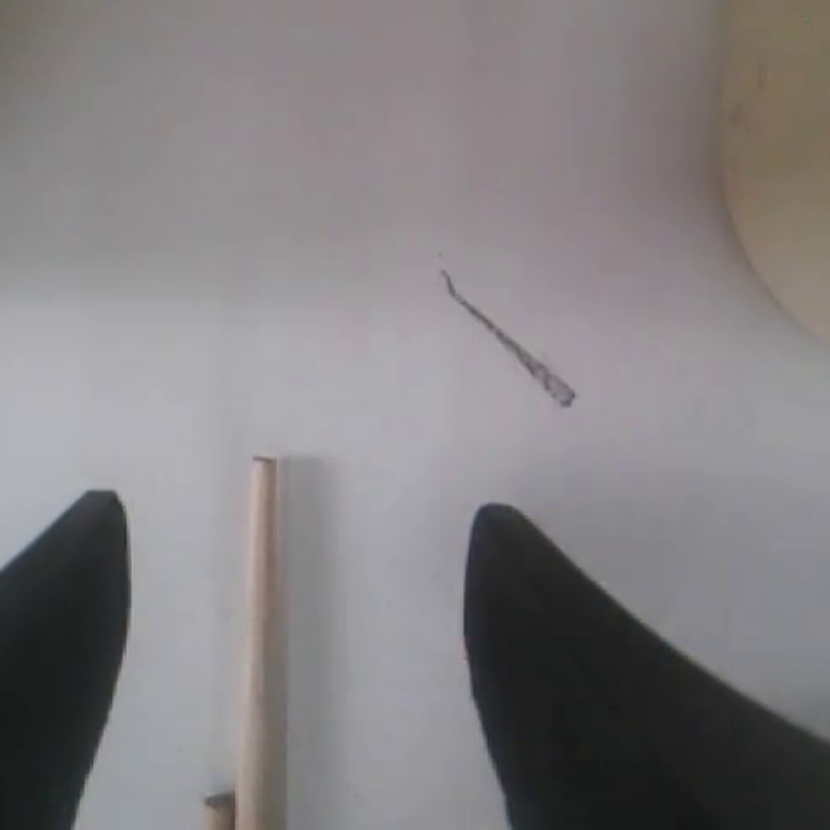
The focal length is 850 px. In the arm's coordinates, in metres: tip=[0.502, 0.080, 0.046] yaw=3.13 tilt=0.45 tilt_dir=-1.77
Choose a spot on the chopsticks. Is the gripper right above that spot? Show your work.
Chopsticks: at (260, 625)
Going straight down, the gripper lands at: (282, 558)
Error right in the image ~ -0.005 m
Error up in the image ~ -0.013 m
Image right, in the arm's axes = (cos(yaw), sin(yaw)) = (cos(3.13), sin(3.13)) = (-1.000, 0.012)
Image up, in the arm's axes = (-sin(yaw), cos(yaw)) = (-0.012, -1.000)
Move = error right * image right + error up * image up = -0.005 * (-1.000, 0.012) + (-0.013) * (-0.012, -1.000) = (0.005, 0.013) m
Goal = tip + move = (0.502, 0.080) + (0.005, 0.013) = (0.507, 0.093) m
Distance to move = sqrt(0.005**2 + 0.013**2) = 0.014 m
Lined up (within 0.02 m)? 0.014 < 0.02, so yes
